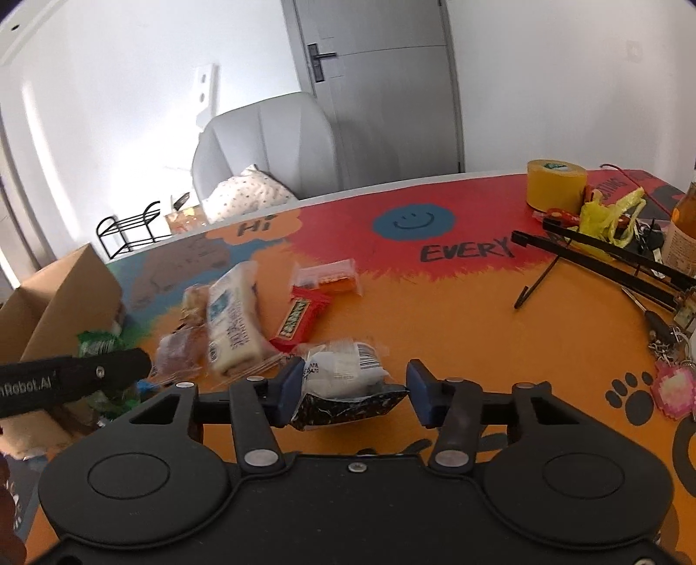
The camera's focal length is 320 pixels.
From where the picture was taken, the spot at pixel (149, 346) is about 10.5 inches away.
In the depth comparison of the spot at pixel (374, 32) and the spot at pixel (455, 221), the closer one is the spot at pixel (455, 221).
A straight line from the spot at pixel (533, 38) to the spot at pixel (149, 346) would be 48.0 inches long.
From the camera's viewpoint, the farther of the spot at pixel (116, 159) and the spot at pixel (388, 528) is the spot at pixel (116, 159).
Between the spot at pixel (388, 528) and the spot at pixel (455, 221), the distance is 13.5 inches.
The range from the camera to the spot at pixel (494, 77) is 42.0 inches.
